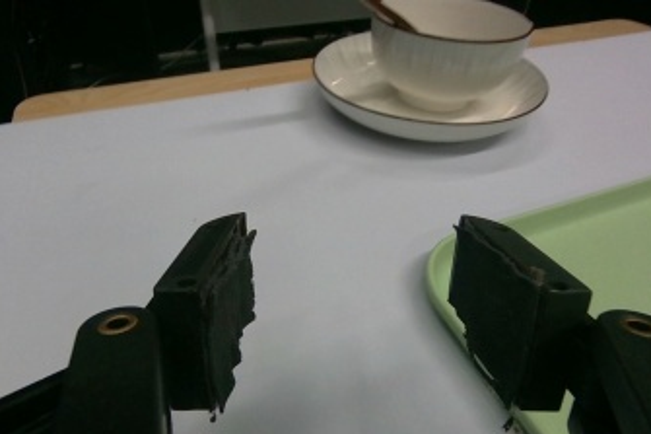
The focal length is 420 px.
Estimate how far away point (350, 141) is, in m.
0.314
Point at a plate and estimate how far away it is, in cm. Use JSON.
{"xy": [356, 90], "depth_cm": 35.7}
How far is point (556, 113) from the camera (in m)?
0.352
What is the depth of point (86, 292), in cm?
20.6
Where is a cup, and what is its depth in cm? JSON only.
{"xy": [445, 63], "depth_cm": 27.7}
